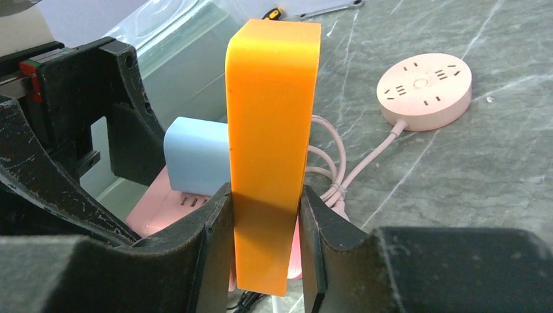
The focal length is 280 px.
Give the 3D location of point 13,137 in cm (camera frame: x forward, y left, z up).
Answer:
(11.1, 10.7, 0.7)

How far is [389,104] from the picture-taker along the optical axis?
1.088 feet

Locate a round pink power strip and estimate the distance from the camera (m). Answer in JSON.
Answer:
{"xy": [425, 88], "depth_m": 0.322}

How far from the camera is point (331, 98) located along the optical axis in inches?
16.74

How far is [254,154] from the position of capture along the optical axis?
114 millimetres

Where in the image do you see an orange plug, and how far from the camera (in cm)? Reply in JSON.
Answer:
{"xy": [270, 130], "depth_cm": 10.7}

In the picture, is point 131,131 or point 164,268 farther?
point 131,131

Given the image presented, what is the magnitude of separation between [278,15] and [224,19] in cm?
41.5

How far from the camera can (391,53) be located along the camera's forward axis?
1.382 feet

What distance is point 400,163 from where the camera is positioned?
31.4 cm

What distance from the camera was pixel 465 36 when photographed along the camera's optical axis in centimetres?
37.5

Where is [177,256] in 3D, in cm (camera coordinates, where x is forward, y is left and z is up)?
(7.2, 2.6, -2.6)

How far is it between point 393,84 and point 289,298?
0.272m

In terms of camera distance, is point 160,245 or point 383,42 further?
point 383,42

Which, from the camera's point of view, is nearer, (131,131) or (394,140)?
(131,131)

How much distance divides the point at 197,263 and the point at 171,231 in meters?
0.013

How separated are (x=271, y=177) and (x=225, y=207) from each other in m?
0.023

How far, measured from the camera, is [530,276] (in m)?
0.030

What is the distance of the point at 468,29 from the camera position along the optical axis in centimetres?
37.9
